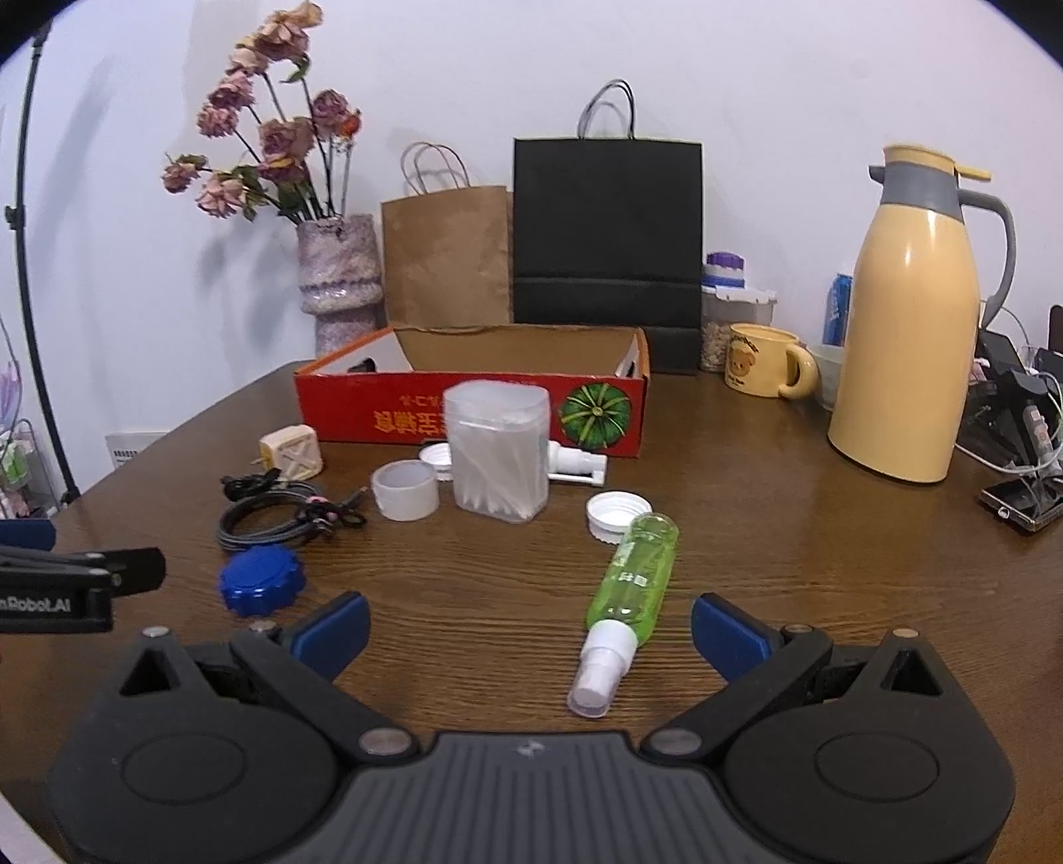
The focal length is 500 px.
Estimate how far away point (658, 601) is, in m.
0.23
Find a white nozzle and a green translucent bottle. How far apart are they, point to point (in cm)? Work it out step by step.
White nozzle: at (606, 655), depth ≈ 19.6 cm
Green translucent bottle: at (622, 616), depth ≈ 21.3 cm
Offset in the image plane ≈ 1.5 cm
Depth offset = 21.3 − 19.6 = 1.7 cm
Total distance = √(offset in the image plane² + depth offset²) = √(1.5² + 1.7²) = 2.3 cm
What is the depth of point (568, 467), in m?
0.37
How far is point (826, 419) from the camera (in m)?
0.50
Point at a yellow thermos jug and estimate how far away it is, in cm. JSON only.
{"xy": [913, 307], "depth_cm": 31.0}
